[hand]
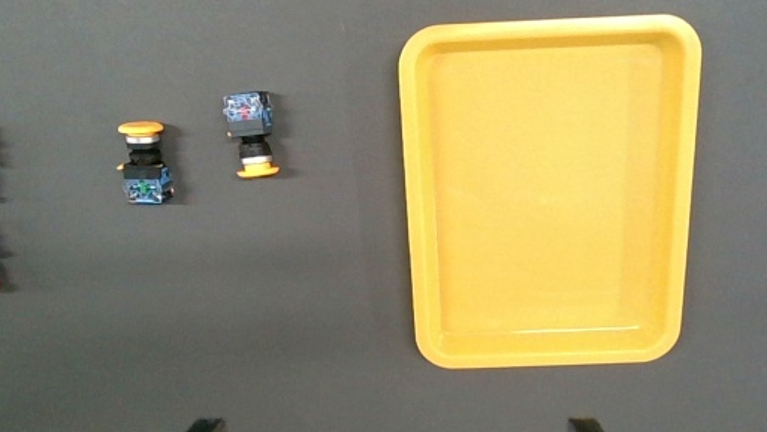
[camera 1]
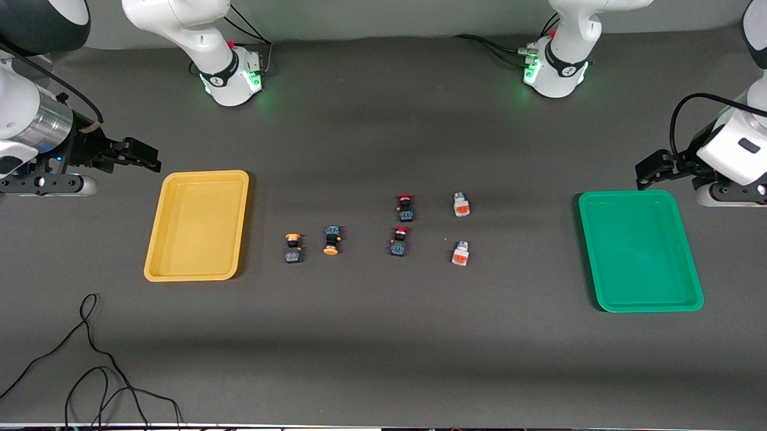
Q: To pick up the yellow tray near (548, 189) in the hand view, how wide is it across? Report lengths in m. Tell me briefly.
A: 0.267 metres, roughly.
